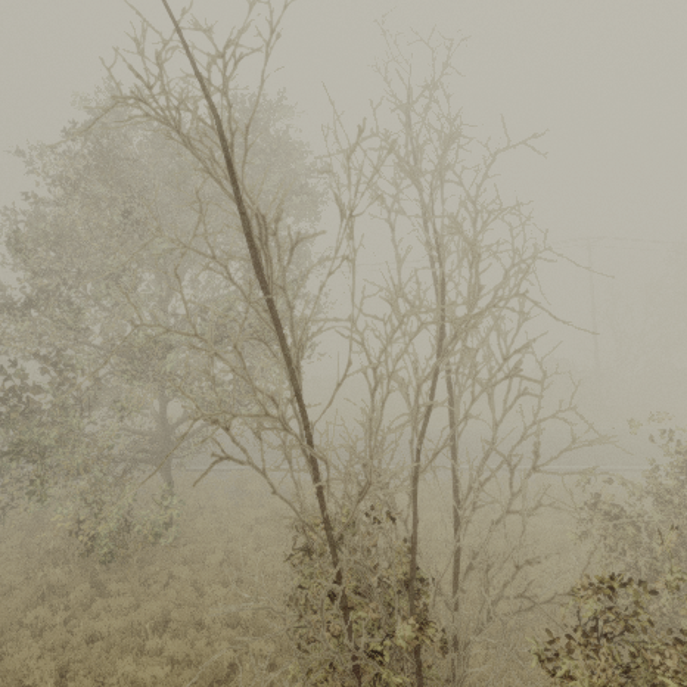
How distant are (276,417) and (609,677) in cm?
404

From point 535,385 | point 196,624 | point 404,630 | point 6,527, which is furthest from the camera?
point 535,385

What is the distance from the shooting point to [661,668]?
5.08m

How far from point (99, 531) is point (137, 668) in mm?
2848

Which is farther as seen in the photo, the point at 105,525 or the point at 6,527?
the point at 6,527

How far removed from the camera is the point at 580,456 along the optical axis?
23.5 m

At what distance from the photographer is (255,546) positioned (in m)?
14.8

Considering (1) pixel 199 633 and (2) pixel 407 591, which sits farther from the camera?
(1) pixel 199 633

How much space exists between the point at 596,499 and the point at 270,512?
9.95 meters

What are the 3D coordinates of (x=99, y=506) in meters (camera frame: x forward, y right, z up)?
(12.32, -6.51, -4.27)

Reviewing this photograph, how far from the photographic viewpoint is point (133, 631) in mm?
10714

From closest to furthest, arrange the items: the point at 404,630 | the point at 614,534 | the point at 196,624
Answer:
the point at 404,630 < the point at 614,534 < the point at 196,624

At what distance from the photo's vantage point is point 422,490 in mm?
18743

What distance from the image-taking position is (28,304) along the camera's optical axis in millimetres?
10333

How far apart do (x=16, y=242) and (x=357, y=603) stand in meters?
9.72

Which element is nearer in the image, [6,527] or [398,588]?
[398,588]

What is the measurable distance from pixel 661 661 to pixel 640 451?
21585 mm

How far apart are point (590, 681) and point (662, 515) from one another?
7275 millimetres

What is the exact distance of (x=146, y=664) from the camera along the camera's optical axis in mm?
9264

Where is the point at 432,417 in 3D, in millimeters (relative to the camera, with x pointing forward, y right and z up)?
(32297, 5683, -4743)

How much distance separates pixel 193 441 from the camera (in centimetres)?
1840
